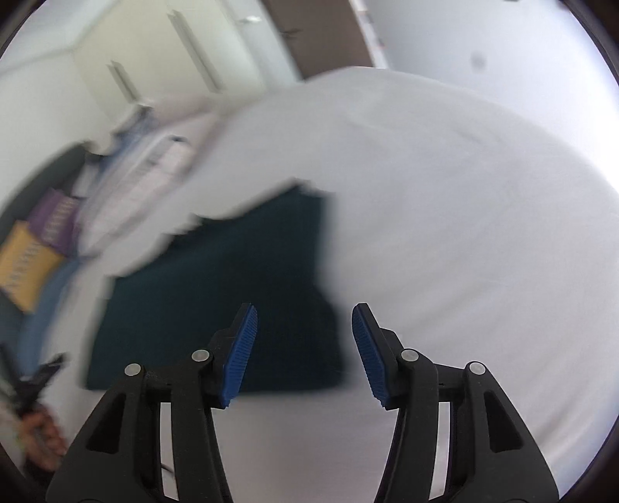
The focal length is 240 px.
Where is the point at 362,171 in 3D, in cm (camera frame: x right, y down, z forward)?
(6.5, -9.4, 27.1)

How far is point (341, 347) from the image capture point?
6.03 inches

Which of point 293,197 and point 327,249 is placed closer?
point 327,249

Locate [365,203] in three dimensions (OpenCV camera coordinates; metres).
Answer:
(0.058, -0.046, 0.233)

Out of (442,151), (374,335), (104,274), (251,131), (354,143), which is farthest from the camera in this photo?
(251,131)

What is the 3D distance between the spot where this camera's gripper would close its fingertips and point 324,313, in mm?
45

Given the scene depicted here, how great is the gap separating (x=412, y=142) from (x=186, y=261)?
333mm

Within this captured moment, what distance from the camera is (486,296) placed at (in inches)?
5.06

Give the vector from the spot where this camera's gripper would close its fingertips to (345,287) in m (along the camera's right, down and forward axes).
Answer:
(0.028, -0.008, 0.052)

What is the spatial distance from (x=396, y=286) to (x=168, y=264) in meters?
0.30

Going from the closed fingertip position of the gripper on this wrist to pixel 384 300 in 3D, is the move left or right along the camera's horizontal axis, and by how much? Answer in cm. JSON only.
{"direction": "right", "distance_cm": 5.3}

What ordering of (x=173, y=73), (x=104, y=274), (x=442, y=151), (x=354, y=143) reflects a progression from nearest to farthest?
(x=442, y=151) → (x=354, y=143) → (x=104, y=274) → (x=173, y=73)

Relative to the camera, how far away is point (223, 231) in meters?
0.29

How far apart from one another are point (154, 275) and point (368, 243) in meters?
0.30

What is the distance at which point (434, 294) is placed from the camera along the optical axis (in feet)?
0.48

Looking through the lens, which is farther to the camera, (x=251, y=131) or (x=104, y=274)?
(x=251, y=131)

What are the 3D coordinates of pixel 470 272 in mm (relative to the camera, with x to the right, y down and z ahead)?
(116, 16, 143)

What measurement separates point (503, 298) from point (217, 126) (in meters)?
1.08

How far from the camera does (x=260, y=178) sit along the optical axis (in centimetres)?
36.1

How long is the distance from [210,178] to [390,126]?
0.36m

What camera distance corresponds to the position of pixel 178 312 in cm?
23.3

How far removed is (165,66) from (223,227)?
2.18 metres

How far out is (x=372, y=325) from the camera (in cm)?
9.5

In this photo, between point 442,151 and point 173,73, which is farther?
point 173,73

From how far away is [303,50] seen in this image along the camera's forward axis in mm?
1738

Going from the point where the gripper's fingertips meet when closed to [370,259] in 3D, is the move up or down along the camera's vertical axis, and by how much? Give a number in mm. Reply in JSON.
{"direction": "up", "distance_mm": 29}

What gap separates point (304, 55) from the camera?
69.98 inches
